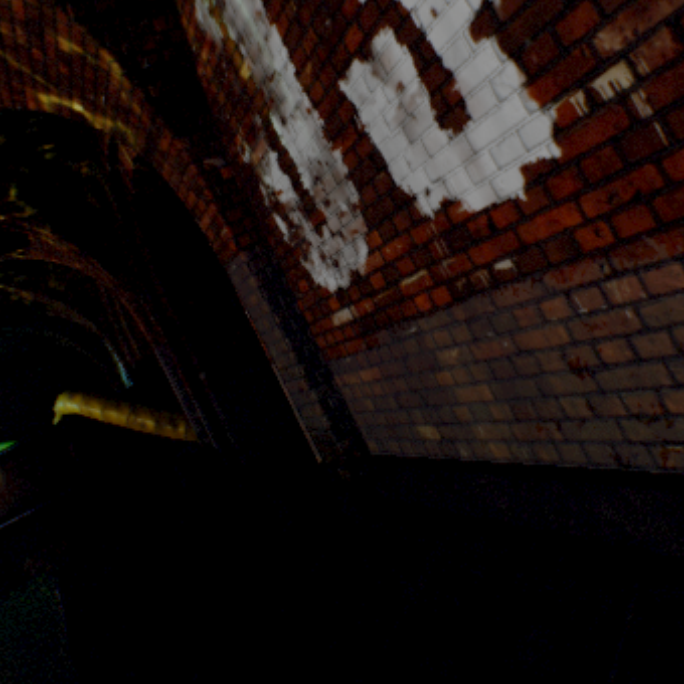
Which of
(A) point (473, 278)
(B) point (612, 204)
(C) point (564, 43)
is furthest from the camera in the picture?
(A) point (473, 278)

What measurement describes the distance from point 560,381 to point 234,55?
247 centimetres

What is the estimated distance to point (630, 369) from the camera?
6.81 feet

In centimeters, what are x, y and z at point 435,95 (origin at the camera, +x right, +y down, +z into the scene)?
(34, -89, 221)

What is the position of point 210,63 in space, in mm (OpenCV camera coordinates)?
(-817, -1729, 3763)

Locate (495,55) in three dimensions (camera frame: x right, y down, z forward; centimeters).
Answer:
(48, -90, 189)

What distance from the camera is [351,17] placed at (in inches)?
94.2

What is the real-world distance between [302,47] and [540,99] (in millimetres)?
1392

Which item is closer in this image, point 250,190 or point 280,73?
point 280,73

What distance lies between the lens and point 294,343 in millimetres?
4280

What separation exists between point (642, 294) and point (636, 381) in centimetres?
33

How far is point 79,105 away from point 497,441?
372cm

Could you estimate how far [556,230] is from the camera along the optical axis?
6.71 ft

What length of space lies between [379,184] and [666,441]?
1496 mm

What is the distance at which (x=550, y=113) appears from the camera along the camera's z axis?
1.83 meters

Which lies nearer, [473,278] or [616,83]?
[616,83]

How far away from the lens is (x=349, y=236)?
128 inches

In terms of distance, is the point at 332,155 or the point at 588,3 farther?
the point at 332,155

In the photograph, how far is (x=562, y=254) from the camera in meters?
2.08

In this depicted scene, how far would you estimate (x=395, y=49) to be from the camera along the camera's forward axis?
7.44ft

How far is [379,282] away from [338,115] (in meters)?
0.86

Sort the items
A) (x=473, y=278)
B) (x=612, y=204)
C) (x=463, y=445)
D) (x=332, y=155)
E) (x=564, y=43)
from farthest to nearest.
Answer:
(x=463, y=445) → (x=332, y=155) → (x=473, y=278) → (x=612, y=204) → (x=564, y=43)

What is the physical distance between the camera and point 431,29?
206 cm
